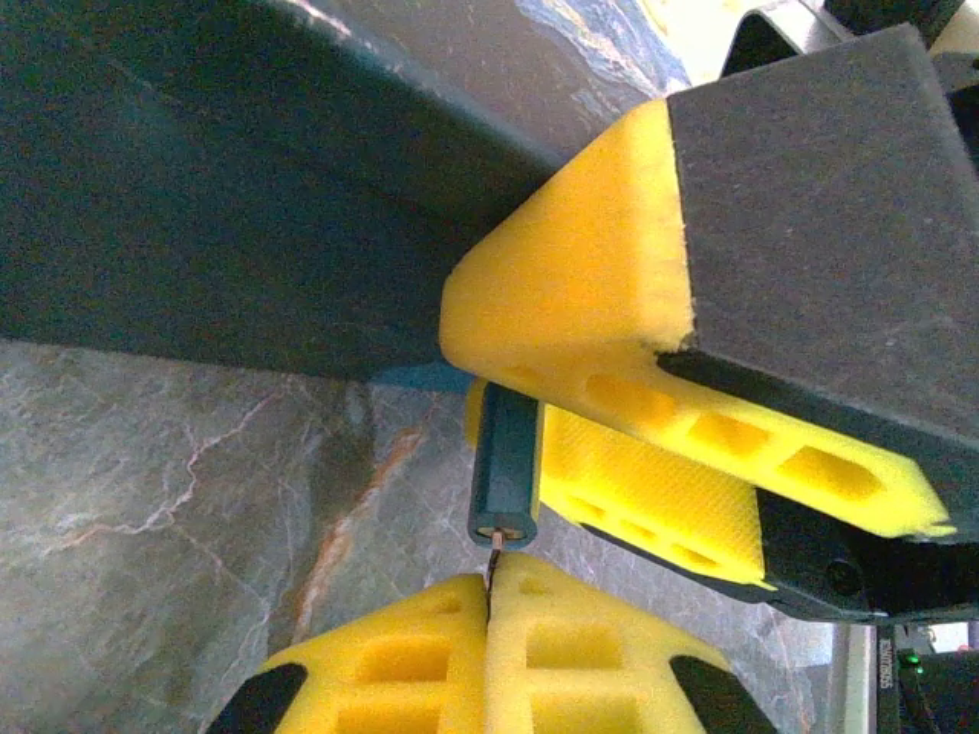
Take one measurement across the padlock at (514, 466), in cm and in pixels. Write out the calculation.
Physical size ≈ 1.0 cm
Edges: (475, 464), (539, 468)
Apparent size = sqrt((539 - 475)^2 + (468 - 464)^2) = 64 px
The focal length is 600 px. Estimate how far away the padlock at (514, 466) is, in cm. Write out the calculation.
Depth = focal length * physical size / apparent size = 600 * 1.0 / 64 = 9.4 cm
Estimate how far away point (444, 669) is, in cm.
7.1
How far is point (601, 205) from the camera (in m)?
0.067
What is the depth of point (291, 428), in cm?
12.1
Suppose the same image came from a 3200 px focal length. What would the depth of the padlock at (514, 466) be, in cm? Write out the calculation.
Depth = focal length * physical size / apparent size = 3200 * 1.0 / 64 = 50.0 cm
